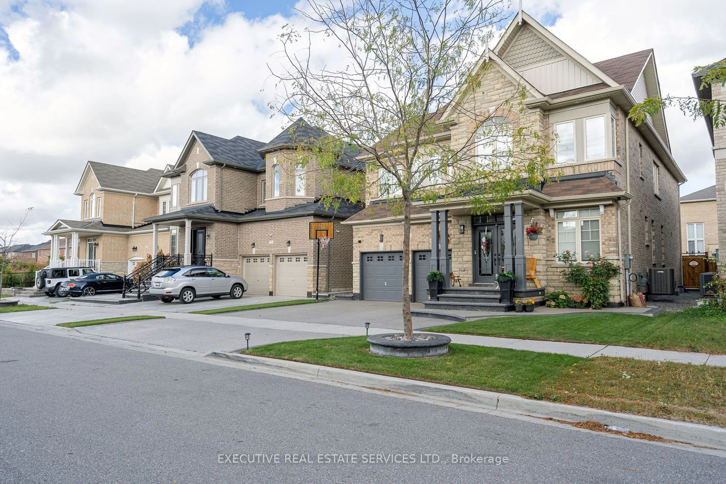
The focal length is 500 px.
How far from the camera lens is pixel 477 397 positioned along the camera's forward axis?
604 centimetres

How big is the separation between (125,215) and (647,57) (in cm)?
3393

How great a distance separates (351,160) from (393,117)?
5.58m

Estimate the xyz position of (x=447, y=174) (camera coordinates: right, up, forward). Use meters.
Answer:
(1.56, 1.25, 9.22)

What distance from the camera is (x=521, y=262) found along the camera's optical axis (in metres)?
15.2

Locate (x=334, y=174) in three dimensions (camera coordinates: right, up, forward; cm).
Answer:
(-51, 121, 894)

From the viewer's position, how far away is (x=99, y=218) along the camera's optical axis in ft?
120

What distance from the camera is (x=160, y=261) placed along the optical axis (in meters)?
26.5

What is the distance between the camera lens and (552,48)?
18062 millimetres

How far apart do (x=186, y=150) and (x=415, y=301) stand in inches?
665

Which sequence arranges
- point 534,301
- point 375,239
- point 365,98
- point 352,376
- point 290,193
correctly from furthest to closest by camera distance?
1. point 290,193
2. point 375,239
3. point 534,301
4. point 365,98
5. point 352,376

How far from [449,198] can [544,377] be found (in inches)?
249

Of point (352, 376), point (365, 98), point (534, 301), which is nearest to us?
point (352, 376)

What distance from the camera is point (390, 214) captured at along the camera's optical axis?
20.0 metres

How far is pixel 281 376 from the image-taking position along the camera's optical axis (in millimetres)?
7641

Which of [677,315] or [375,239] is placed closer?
[677,315]

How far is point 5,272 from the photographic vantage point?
33438 millimetres

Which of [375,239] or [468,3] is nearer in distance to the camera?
[468,3]

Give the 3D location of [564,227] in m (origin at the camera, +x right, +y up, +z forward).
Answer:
(6.53, 0.48, 16.06)

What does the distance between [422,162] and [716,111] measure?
458cm

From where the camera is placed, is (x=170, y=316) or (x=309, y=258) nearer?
(x=170, y=316)

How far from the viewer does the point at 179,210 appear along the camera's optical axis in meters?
28.3

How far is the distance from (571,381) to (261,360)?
491 centimetres
